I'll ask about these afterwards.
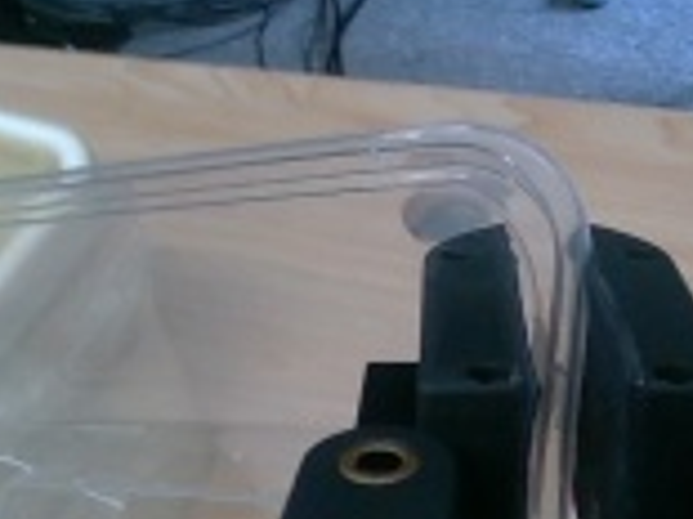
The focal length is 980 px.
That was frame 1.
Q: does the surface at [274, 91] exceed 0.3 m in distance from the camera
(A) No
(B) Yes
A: B
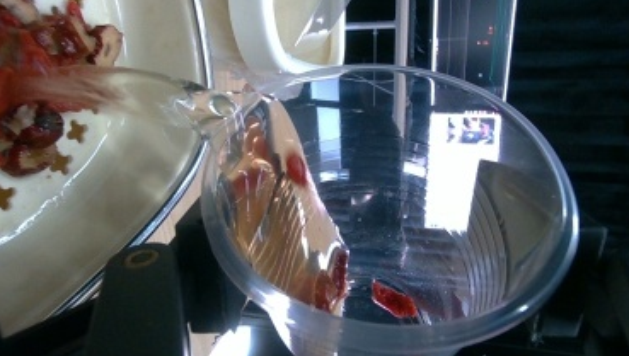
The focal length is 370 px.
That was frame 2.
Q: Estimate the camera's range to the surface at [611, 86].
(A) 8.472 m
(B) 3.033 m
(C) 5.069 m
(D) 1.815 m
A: D
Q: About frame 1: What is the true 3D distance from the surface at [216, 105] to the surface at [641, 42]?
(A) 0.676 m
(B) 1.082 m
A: B
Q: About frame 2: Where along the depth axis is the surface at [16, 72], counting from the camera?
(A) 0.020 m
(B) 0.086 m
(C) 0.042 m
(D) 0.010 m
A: B
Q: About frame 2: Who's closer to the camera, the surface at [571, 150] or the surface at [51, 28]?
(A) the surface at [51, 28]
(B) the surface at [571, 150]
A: A
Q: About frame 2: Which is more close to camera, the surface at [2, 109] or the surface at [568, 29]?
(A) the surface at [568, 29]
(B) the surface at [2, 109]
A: B
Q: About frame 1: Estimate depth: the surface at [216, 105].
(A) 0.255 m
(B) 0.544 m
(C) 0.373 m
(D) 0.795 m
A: B
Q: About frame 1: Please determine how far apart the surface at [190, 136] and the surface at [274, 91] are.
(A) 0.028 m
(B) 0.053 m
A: B
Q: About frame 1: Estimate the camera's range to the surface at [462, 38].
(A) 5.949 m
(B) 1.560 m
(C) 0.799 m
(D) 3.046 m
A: B
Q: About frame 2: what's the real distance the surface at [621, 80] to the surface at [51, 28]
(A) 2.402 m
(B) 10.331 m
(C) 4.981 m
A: A
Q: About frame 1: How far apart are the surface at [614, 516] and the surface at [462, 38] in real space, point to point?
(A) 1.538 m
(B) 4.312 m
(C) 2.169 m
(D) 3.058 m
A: A
